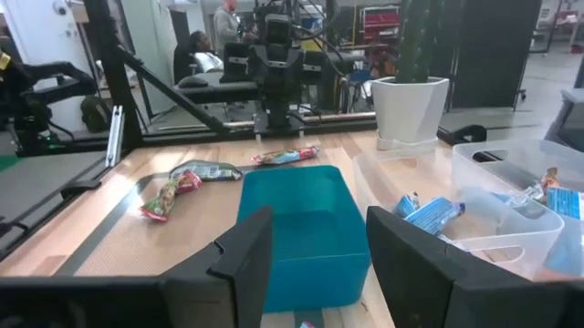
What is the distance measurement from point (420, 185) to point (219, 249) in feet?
1.548

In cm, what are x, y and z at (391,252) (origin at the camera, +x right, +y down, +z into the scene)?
(2.8, 2.5, 8.5)

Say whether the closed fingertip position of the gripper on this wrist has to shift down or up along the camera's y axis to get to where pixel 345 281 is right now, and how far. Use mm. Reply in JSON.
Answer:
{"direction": "down", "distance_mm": 82}

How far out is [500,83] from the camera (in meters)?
3.687

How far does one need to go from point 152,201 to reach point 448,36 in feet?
13.411

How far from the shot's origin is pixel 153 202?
431 millimetres

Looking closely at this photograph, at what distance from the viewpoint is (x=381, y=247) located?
0.091 metres

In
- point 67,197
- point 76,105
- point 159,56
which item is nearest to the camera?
point 67,197

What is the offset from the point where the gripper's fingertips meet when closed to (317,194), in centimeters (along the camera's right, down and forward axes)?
(2.3, 2.2, 31.1)

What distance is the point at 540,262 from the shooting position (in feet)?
0.828

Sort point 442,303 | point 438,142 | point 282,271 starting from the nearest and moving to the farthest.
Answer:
point 442,303
point 282,271
point 438,142

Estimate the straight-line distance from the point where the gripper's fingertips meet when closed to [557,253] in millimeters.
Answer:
293

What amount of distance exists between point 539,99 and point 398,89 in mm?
4400

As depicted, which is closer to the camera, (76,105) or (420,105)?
(420,105)

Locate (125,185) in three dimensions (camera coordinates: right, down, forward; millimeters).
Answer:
(-312, 36, 546)

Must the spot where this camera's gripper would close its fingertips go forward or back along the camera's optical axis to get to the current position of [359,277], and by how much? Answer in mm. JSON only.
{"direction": "forward", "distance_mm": 146}

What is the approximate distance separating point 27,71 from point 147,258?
651 mm

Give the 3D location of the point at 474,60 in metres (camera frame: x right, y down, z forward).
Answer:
(2.227, -1.301, 3.619)

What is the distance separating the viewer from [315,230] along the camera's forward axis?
0.391 meters

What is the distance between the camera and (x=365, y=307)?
0.903 feet

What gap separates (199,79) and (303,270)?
3.787 feet

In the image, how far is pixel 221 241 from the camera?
74mm

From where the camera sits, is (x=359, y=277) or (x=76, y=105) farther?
(x=76, y=105)

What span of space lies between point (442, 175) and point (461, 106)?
392.1 cm

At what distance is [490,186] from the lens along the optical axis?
334mm

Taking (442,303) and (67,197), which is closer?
(442,303)

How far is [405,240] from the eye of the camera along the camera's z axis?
0.077 meters
